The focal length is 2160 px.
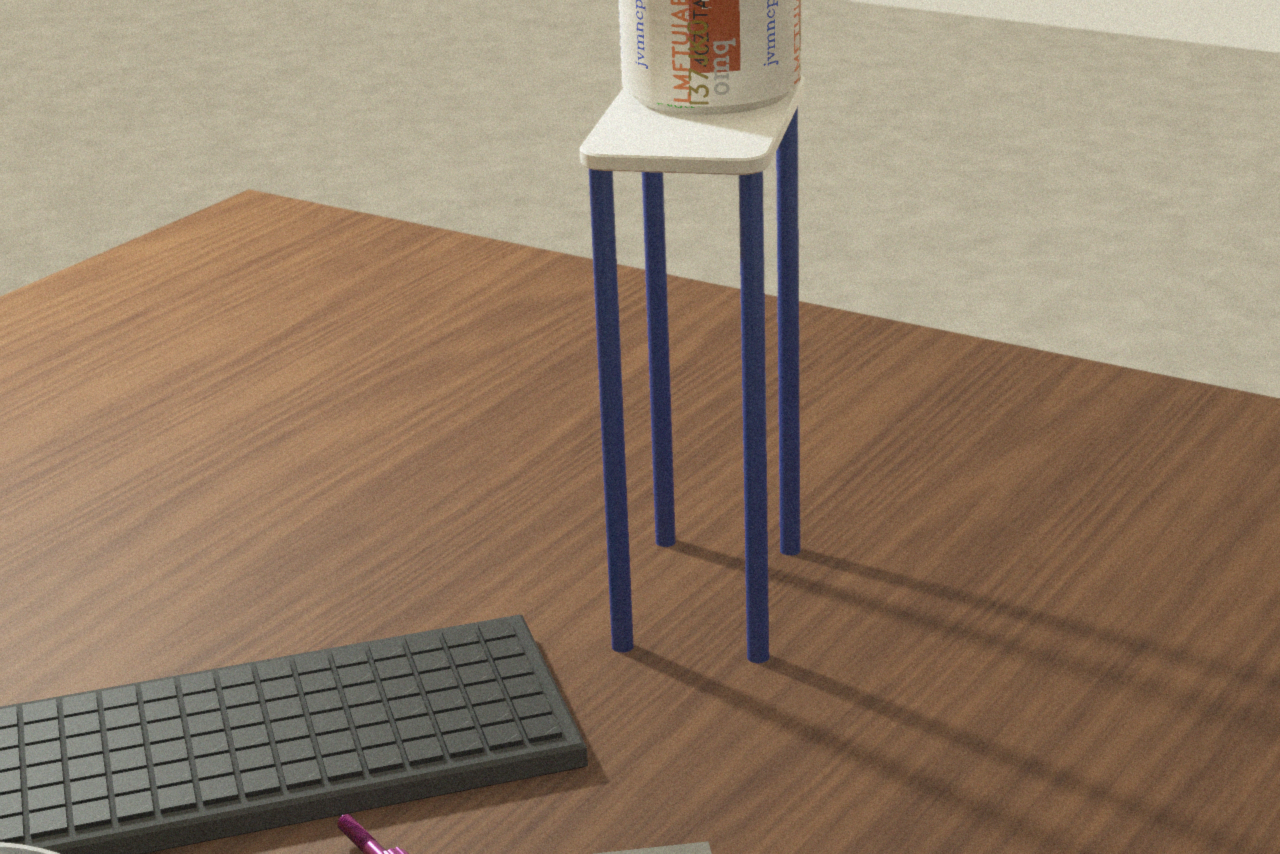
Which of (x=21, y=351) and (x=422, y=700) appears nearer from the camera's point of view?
(x=422, y=700)

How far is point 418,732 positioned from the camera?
3.346 ft

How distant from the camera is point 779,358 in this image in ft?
3.772

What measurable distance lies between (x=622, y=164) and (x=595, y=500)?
12.78 inches

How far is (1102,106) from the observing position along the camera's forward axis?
4649 millimetres

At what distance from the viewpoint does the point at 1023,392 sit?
1381 mm

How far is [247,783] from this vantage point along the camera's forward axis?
987 millimetres

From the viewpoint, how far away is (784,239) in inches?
44.01

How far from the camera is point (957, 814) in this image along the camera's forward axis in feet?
3.196

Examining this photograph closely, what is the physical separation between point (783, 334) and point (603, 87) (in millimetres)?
3847

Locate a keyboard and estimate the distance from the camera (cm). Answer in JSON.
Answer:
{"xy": [282, 741], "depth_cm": 101.9}

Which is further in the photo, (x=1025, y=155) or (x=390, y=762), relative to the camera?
(x=1025, y=155)

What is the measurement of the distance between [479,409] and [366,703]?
372mm

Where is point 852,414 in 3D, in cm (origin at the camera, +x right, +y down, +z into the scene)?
(13.4, -0.8, 136.0)

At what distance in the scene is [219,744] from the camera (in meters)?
1.017

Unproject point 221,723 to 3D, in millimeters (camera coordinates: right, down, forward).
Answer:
(-201, 142, 1033)

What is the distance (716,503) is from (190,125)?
3.729 m

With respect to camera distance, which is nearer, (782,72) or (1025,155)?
(782,72)
